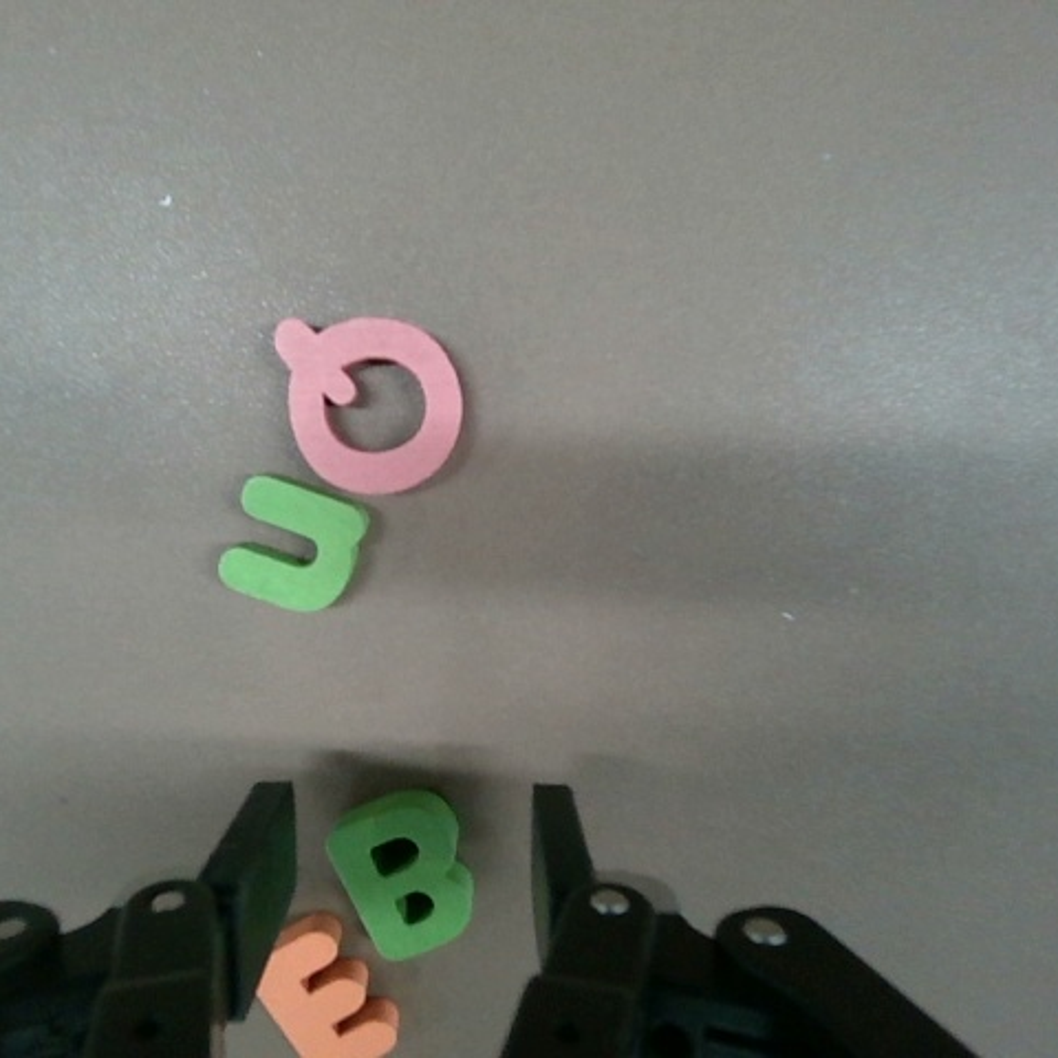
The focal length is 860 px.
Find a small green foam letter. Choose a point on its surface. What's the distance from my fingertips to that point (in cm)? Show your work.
Where the fingertips would meet: at (409, 861), depth ~ 16.4 cm
Small green foam letter: at (404, 880), depth ~ 17.2 cm
Ahead = object depth - fingertip depth = 17.2 - 16.4 = 0.8 cm
Right of the fingertips ~ -0.2 cm
Down from the fingertips ~ 0.7 cm
Straight-line distance = sqrt(ahead**2 + right**2 + down**2) = sqrt(0.8**2 + (-0.2)**2 + 0.7**2) = 1.1 cm
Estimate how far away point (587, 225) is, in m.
0.16
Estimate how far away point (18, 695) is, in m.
0.17
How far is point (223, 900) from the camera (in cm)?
12.2
